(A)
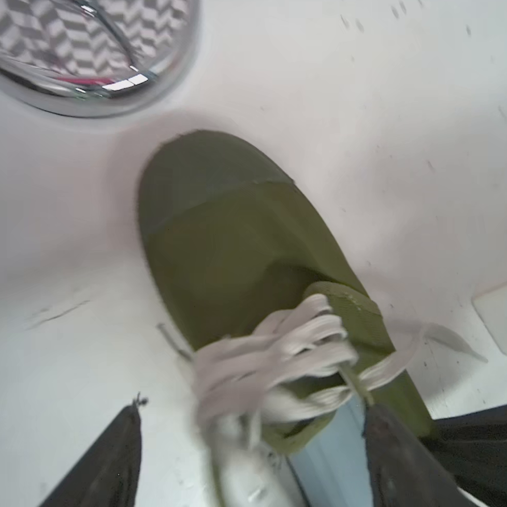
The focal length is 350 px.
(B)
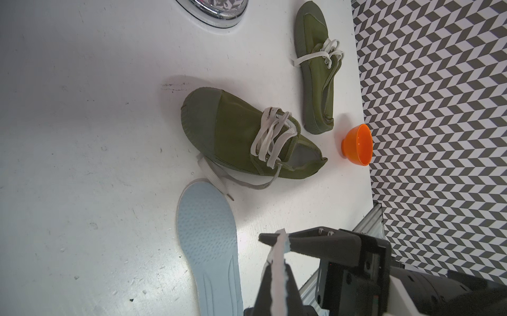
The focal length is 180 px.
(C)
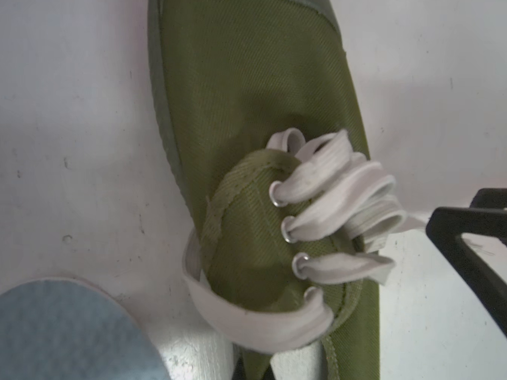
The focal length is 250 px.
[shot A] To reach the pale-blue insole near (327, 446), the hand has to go right.
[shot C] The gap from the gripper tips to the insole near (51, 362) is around 8 cm.
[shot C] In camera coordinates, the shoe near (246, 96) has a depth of 10 cm.
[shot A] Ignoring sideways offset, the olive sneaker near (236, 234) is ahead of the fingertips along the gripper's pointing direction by 9 cm.
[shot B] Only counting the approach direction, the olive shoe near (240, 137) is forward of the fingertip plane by 16 cm.
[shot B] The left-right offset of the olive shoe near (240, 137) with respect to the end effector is 3 cm to the left.
